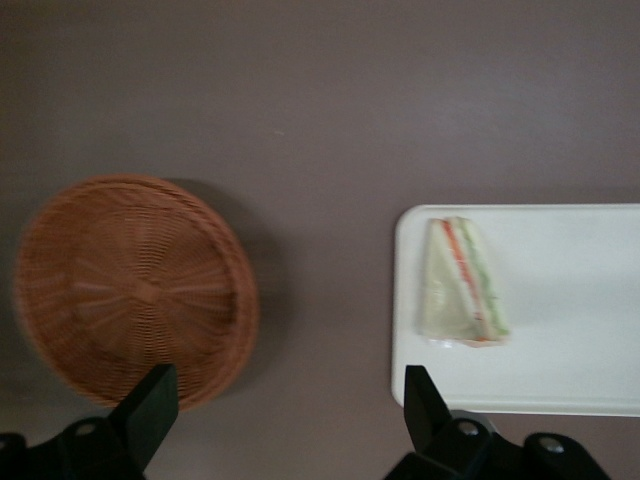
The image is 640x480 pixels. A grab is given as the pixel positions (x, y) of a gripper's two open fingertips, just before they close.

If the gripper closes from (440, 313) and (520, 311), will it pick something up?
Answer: Yes

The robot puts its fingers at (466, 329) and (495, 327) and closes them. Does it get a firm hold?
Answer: No

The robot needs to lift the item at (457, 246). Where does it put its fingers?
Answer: [[445, 298], [516, 300]]

